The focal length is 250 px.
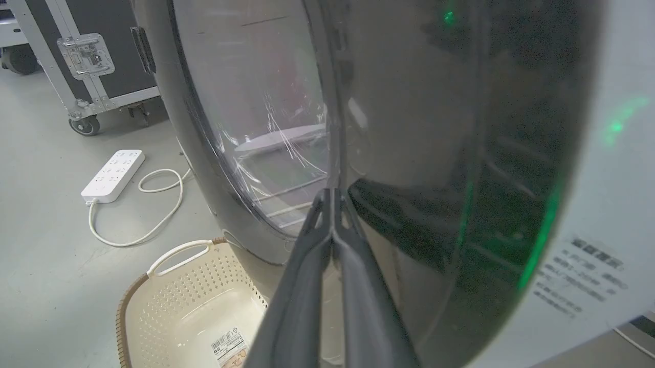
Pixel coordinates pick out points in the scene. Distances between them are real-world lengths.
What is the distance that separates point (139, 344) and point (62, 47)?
90.7 centimetres

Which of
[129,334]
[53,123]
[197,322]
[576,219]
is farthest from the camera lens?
[53,123]

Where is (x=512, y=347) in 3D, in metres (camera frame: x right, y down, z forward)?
(0.124, 0.109, 0.160)

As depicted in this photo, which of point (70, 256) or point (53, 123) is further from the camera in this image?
point (53, 123)

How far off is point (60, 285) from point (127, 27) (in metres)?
0.790

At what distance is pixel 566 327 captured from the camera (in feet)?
0.426

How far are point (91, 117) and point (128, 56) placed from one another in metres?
0.318

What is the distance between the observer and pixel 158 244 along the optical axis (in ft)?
2.135

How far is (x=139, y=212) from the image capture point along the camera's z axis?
0.723 meters

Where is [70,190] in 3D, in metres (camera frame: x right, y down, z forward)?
(-0.822, 0.024, 0.770)

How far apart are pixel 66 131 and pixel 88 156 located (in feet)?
0.913

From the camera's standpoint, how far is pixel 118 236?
25.93 inches

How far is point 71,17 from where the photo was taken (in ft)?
2.300

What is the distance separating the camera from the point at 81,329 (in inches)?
19.18

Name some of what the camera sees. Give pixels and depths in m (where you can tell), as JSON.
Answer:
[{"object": "white washing machine", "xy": [614, 205]}, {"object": "perforated cream basket", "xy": [168, 291], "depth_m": 0.471}, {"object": "washing machine door", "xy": [420, 214]}]

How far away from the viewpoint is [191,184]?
2.684ft

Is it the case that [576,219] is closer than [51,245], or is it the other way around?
[576,219]

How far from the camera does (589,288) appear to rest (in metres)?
0.114
